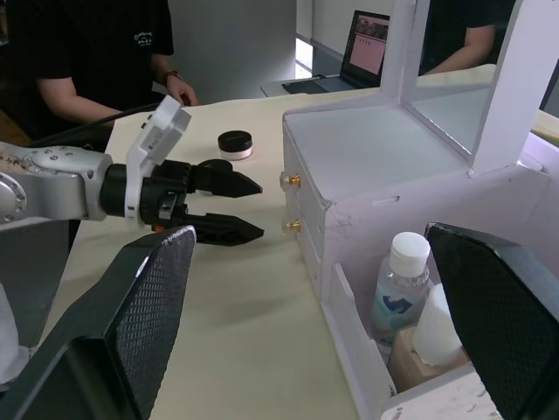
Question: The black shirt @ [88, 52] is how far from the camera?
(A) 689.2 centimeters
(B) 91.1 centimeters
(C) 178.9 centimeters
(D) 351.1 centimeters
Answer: B

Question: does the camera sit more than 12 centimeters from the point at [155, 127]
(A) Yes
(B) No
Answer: A

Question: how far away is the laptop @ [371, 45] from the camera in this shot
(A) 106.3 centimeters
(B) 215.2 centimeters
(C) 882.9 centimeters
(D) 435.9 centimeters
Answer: A

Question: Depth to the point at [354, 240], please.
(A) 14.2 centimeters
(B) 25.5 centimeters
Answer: B

